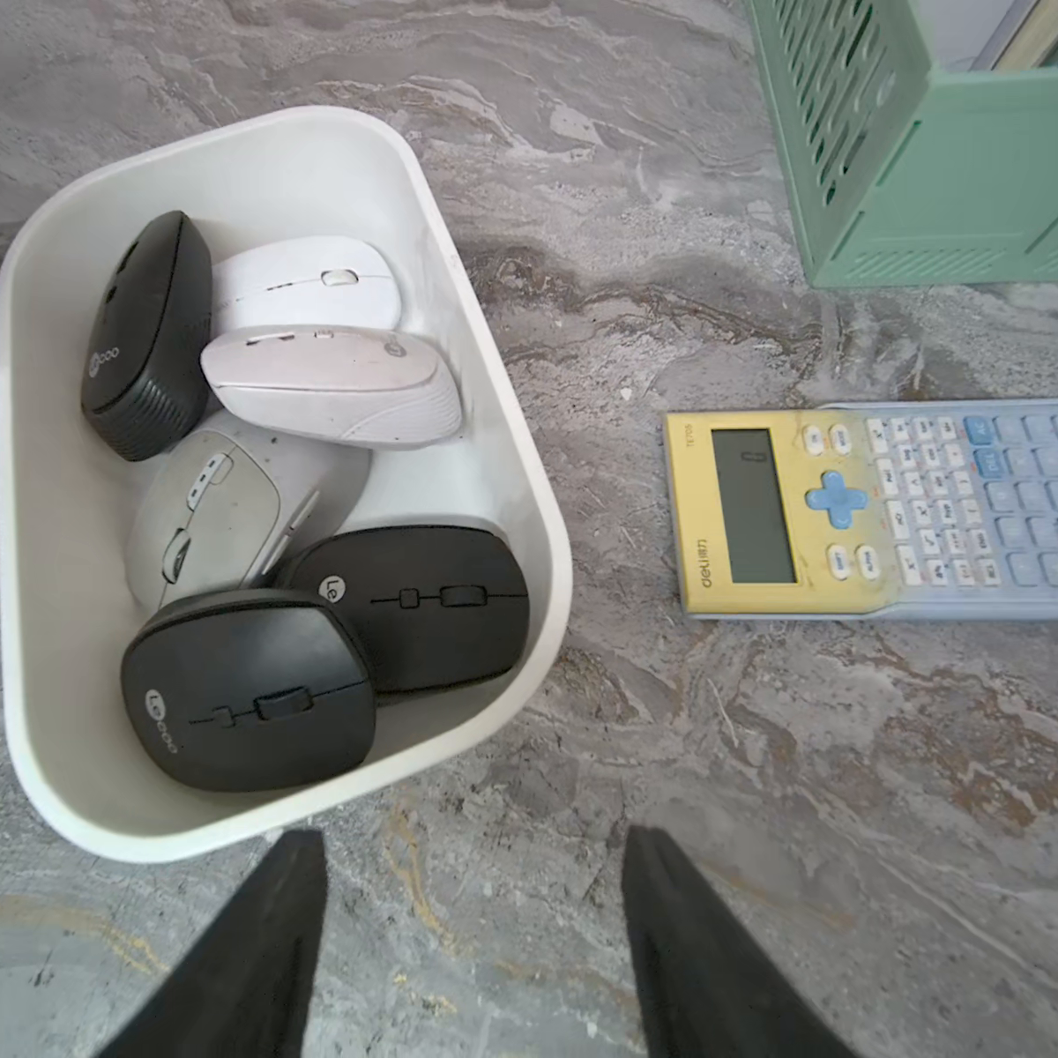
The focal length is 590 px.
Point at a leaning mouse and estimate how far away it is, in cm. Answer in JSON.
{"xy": [144, 368], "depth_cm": 21.9}
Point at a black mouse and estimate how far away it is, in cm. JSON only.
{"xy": [249, 689], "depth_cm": 17.6}
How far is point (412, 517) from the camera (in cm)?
25.1
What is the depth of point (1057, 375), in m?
0.256
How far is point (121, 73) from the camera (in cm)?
37.4
